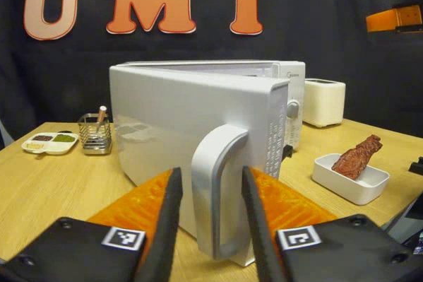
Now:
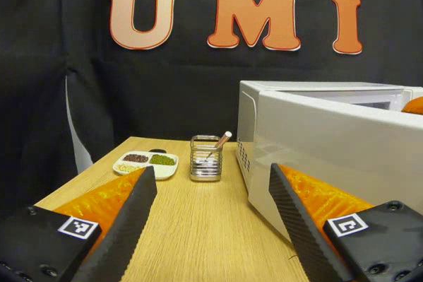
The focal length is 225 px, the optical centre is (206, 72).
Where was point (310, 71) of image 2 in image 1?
[207, 51]
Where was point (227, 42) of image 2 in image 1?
[124, 28]
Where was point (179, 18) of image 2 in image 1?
[83, 9]
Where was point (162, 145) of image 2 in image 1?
[71, 127]
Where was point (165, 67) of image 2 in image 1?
[70, 55]
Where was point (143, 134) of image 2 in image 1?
[57, 119]
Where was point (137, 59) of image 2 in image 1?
[47, 49]
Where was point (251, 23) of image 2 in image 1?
[147, 9]
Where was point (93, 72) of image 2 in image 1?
[13, 64]
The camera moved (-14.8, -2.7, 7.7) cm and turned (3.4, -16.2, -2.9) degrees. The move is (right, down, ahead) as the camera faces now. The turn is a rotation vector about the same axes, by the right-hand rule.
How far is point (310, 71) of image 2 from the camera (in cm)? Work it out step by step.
In image 1: (207, 51)
Lens distortion: too large to triangulate
Depth by eye: about 83.3 cm
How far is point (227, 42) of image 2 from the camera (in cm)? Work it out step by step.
In image 1: (124, 28)
Lens distortion: too large to triangulate
Depth by eye: about 84.4 cm
